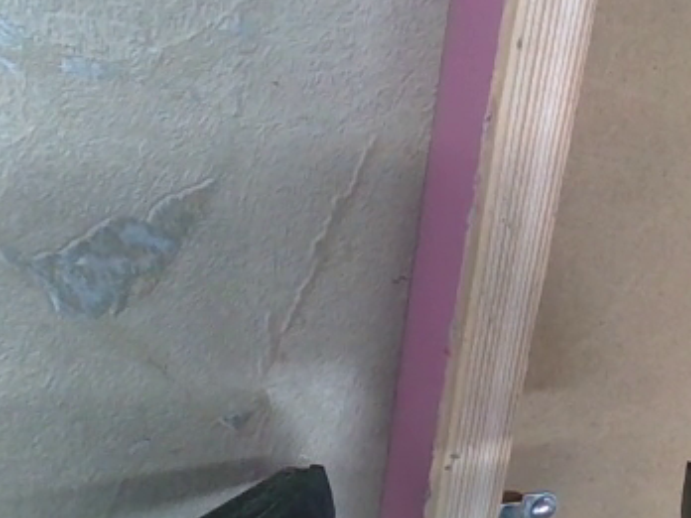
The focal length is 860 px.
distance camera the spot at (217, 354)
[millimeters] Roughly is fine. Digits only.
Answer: 149
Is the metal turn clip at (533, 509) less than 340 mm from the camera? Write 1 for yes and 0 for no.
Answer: 1
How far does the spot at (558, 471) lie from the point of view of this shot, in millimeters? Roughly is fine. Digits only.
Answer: 174
